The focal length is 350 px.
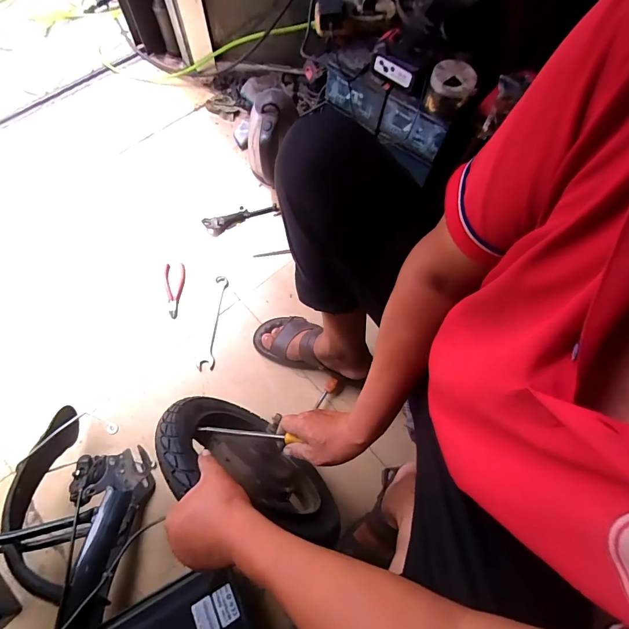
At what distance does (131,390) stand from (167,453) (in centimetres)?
41.2

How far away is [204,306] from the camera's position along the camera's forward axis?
2.880 ft

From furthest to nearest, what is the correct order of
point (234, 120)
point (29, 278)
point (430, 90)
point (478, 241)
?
point (234, 120) > point (29, 278) > point (430, 90) > point (478, 241)

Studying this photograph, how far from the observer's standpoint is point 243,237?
0.957m

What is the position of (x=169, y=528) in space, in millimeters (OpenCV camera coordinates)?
(-167, 248, 409)

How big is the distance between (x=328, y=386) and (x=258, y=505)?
0.322m

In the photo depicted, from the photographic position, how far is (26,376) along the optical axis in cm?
81.0

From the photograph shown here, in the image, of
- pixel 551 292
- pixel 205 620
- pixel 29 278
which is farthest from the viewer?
pixel 29 278

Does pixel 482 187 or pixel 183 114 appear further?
pixel 183 114

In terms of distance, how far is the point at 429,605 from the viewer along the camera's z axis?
0.281 m

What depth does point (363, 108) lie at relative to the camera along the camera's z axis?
826 mm

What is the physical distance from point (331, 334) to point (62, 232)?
0.786 meters

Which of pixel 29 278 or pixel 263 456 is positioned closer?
pixel 263 456

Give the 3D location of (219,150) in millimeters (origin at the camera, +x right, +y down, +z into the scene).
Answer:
(-287, -493, 1066)

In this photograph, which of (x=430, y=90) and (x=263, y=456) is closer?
(x=263, y=456)

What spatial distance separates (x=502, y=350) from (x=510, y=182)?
116 millimetres

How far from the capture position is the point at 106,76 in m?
1.122

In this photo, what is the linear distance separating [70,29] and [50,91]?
0.896 ft

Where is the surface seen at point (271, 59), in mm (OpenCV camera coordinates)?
(-126, -755, 1047)

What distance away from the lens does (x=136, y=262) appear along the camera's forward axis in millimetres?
891

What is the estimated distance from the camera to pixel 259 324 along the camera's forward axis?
34.33 inches

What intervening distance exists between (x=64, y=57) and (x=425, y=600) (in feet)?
5.409

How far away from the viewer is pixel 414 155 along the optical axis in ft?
2.725
